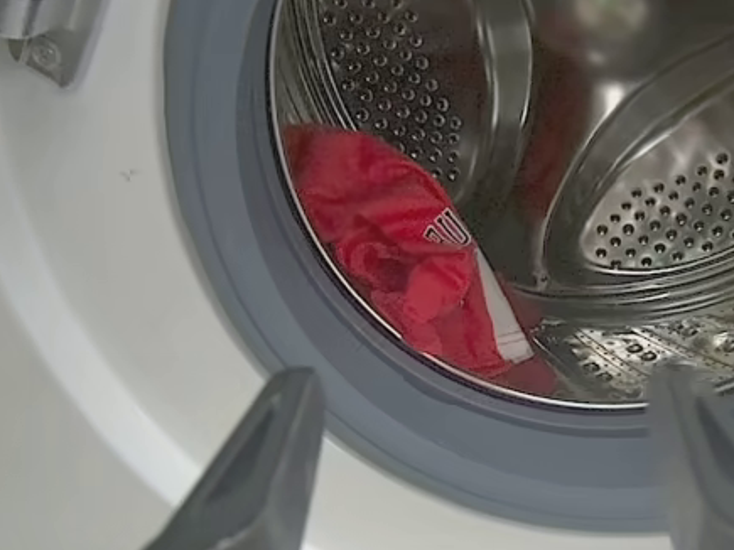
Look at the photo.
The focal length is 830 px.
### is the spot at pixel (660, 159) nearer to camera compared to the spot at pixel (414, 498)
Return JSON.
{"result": false}

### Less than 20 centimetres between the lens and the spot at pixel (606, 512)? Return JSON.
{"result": false}

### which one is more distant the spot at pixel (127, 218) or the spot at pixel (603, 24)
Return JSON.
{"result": "spot at pixel (603, 24)"}

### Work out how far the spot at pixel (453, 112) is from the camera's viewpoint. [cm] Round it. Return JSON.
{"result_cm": 70}

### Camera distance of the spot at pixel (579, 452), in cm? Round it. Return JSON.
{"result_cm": 40}

